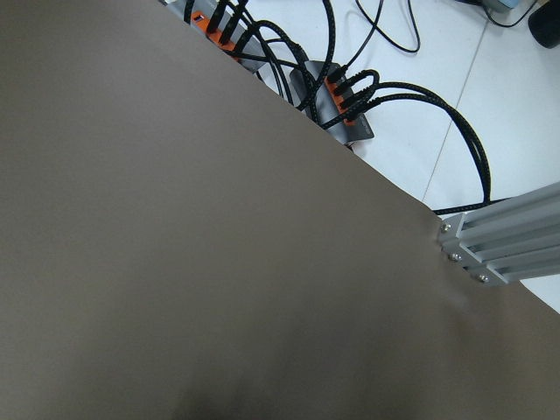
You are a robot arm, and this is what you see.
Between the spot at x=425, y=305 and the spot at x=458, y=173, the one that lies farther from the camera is the spot at x=458, y=173.
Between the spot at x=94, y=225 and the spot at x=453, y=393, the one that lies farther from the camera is the spot at x=453, y=393.
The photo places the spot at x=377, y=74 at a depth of 37.2 centimetres.
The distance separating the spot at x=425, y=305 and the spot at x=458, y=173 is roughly 24.4 centimetres.
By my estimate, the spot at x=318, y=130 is 33.4 centimetres from the camera.
